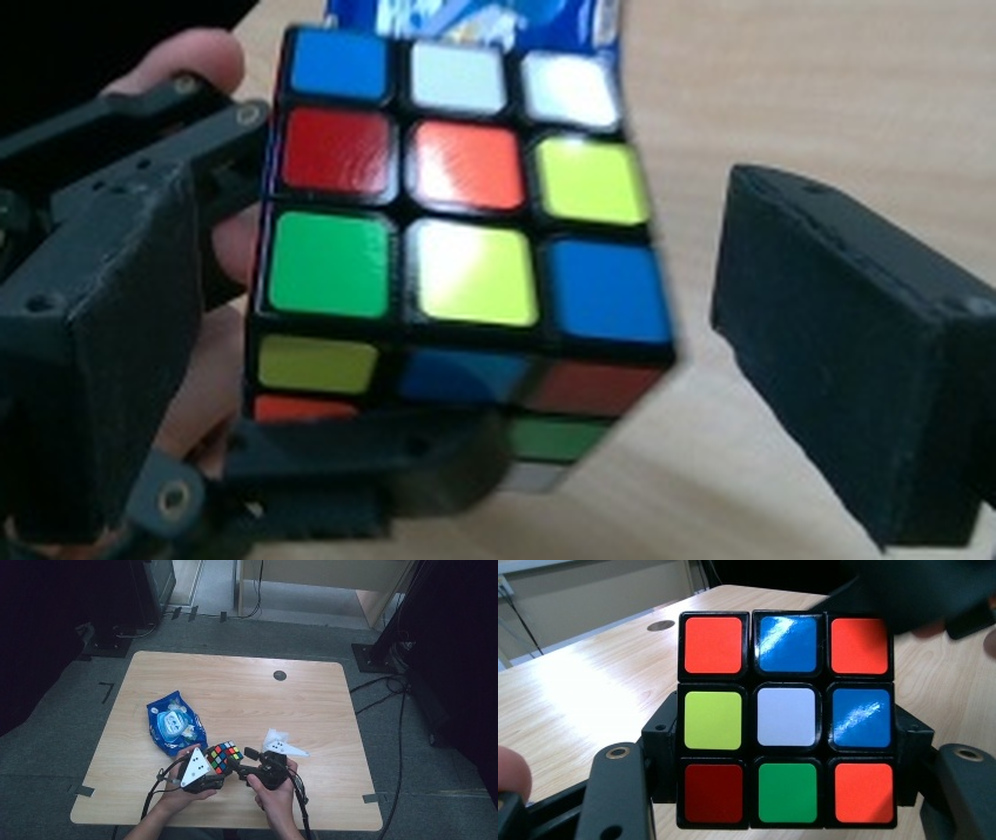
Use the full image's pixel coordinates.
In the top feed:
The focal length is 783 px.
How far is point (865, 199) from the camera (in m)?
0.202
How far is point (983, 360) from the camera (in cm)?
6.5
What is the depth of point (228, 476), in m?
0.108
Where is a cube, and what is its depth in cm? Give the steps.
Pixel: (451, 228)
Endpoints: (262, 241), (662, 285)
Size in pixels = √((662 - 262)² + (285 - 241)²) = 402 px
Actual size ≈ 5.3 cm
Depth = focal length × actual size / size in pixels = 783 × 5.3 / 402 = 10.3 cm
